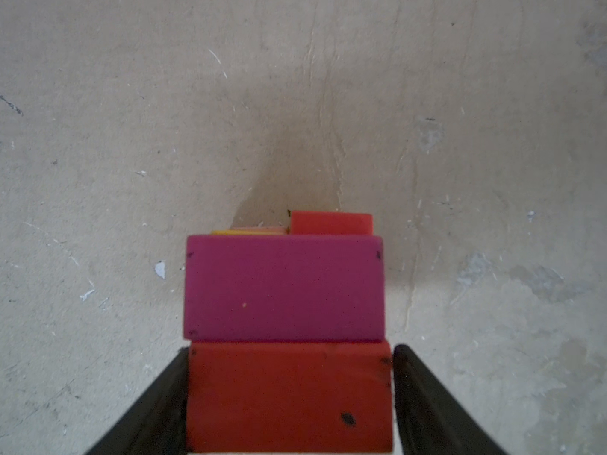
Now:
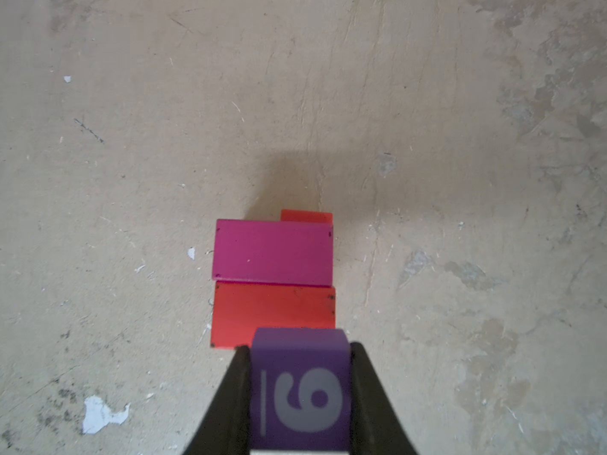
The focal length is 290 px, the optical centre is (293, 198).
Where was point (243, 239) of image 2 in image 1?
[232, 268]
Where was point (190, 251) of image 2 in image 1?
[159, 267]
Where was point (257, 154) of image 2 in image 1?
[249, 125]
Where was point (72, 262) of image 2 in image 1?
out of view
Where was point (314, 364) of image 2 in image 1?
moved
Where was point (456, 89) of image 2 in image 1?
[522, 25]
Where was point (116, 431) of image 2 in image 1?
out of view
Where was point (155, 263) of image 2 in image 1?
[109, 286]
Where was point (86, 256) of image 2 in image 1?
[8, 281]
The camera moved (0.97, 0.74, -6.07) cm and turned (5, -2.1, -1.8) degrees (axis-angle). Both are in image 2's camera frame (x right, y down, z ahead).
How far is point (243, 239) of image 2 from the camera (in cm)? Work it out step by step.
Same point in image 1: (232, 268)
Lens distortion: small
Corrected for the turn = (232, 268) rotated by (-5, 2.1, 1.8) degrees = (239, 293)
Disparity in y = 293 - 239 = 54 px
Pixels from centre = 293 - 198 = 95 px
Depth = (focal length · move down - pixels from centre · move ahead) / disparity = (290 · 0.74 - 95 · (-6.07)) / 54 = (214.6 - (-576.65)) / 54 = 791.25 / 54 = 14.7 cm
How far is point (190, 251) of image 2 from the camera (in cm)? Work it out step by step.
Same point in image 1: (159, 267)
Lens distortion: small
Corrected for the turn = (159, 267) rotated by (-5, 2.1, 1.8) degrees = (166, 289)
Disparity in y = 289 - 251 = 38 px
Pixels from centre = 289 - 198 = 91 px
Depth = (focal length · move down - pixels from centre · move ahead) / disparity = (290 · 0.74 - 91 · (-6.07)) / 38 = (214.6 - (-552.37)) / 38 = 766.97 / 38 = 20.2 cm
